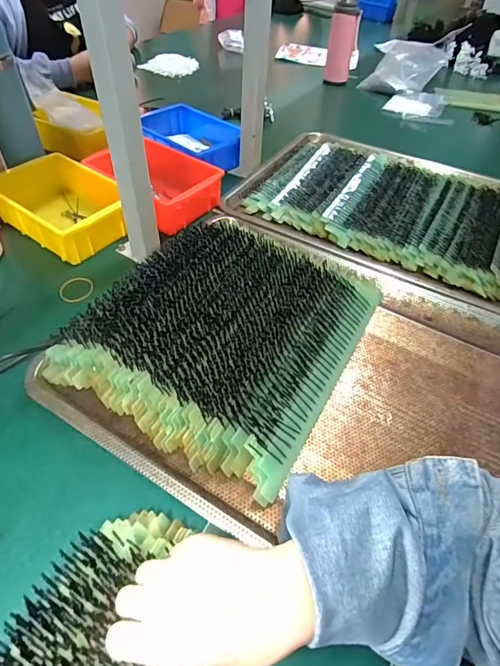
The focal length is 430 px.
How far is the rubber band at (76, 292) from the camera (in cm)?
57.2
